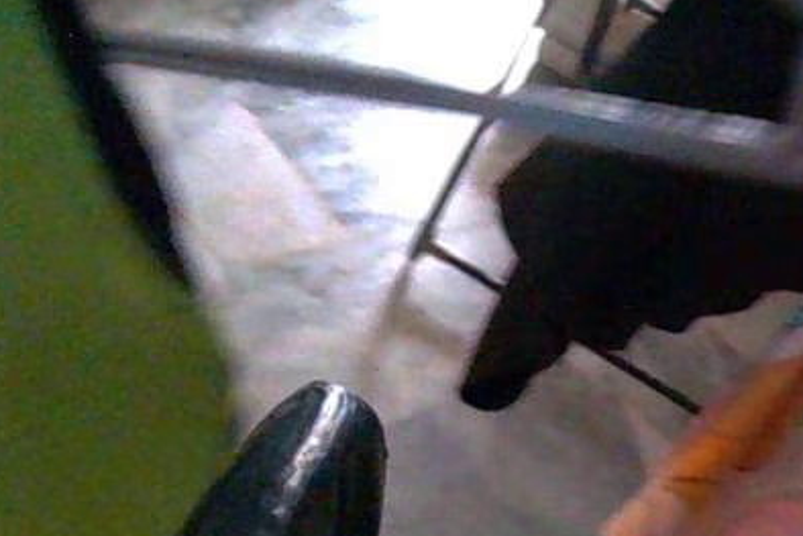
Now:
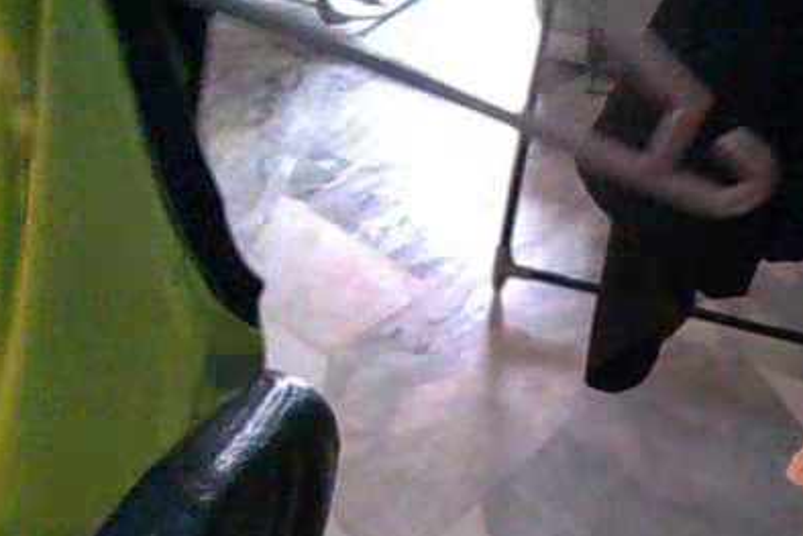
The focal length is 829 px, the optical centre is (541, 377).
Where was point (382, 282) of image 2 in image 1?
[303, 217]
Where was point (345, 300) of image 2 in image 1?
[261, 222]
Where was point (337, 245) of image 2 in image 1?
[271, 167]
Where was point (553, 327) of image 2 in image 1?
[450, 312]
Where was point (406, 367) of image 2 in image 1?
[297, 305]
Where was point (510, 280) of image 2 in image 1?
[425, 255]
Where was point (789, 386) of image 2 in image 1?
[647, 435]
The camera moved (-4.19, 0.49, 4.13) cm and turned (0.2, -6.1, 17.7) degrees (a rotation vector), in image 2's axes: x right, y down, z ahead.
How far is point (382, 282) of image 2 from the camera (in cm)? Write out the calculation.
Same point in image 1: (303, 217)
Lens distortion: small
Corrected for the turn = (303, 217) rotated by (-0.2, 6.1, -17.7) degrees = (359, 289)
Parallax in x = 359 - 382 = -23 px
Pixels from centre = 359 - 541 = -182 px
Depth = (focal length * move right - pixels from centre * move ahead) / parallax = (829 * (-4.19) - (-182) * 4.13) / (-23) = (-3473.51 - (-751.66)) / (-23) = -2721.85 / (-23) = 118.3 cm
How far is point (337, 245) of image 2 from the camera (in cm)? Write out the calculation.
Same point in image 1: (271, 167)
Lens distortion: small
Corrected for the turn = (271, 167) rotated by (-0.2, 6.1, -17.7) degrees = (316, 252)
Parallax in x = 316 - 337 = -21 px
Pixels from centre = 316 - 541 = -225 px
Depth = (focal length * move right - pixels from centre * move ahead) / parallax = (829 * (-4.19) - (-225) * 4.13) / (-21) = (-3473.51 - (-929.25)) / (-21) = -2544.26 / (-21) = 121.2 cm
